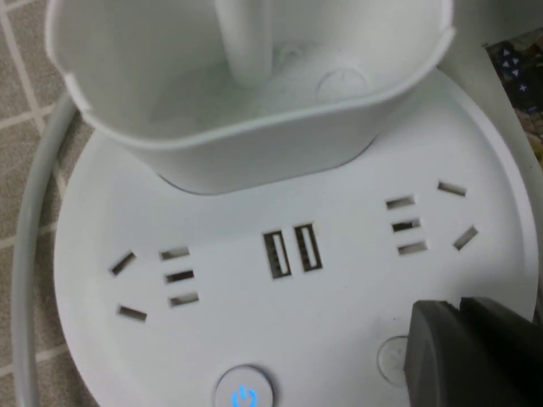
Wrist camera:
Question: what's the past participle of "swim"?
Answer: The past participle of "swim" is "swum".

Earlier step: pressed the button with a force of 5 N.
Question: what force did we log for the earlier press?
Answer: The logged press force was 5 N.

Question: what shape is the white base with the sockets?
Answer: It's round, like a disc.

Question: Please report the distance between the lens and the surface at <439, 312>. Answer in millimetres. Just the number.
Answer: 108

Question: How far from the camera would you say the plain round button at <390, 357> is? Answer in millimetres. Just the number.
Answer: 128

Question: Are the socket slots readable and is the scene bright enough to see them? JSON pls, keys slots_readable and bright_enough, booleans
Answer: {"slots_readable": true, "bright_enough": true}

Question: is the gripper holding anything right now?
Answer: Nothing is visibly held, and I can't tell whether the dark fingertip at the lower right is touching the surface under it.

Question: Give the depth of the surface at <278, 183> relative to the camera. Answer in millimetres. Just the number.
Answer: 135

